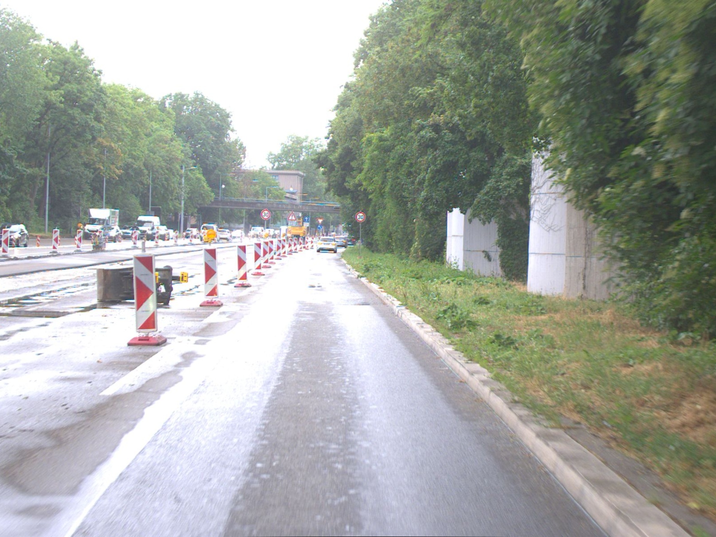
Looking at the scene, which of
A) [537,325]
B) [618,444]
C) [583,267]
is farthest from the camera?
[583,267]

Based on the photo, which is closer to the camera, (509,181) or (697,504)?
(697,504)

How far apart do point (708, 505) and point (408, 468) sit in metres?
2.64

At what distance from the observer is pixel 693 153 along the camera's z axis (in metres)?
8.54

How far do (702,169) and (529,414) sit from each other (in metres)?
3.89

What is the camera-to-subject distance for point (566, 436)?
35.3 feet

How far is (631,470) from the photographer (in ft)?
30.4

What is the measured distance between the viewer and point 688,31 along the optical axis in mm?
7928

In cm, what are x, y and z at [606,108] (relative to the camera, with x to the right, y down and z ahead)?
(160, -102, 989)

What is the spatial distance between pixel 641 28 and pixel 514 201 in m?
34.9

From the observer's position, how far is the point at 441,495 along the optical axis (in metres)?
9.03

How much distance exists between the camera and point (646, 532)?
7.33 meters

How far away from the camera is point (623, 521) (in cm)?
778

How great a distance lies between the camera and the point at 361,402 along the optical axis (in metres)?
14.0

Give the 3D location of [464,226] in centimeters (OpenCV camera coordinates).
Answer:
(401, -158, 5776)

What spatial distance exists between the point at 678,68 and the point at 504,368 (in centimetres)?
790

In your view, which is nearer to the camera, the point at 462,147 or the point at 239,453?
the point at 239,453

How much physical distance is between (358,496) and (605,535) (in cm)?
164

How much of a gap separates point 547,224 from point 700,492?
31043 mm

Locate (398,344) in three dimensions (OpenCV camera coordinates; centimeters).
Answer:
(57, 106, 2149)

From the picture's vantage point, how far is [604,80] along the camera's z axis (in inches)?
384

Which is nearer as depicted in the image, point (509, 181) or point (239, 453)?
point (239, 453)

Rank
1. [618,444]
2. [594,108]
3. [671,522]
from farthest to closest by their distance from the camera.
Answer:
[618,444] > [594,108] > [671,522]
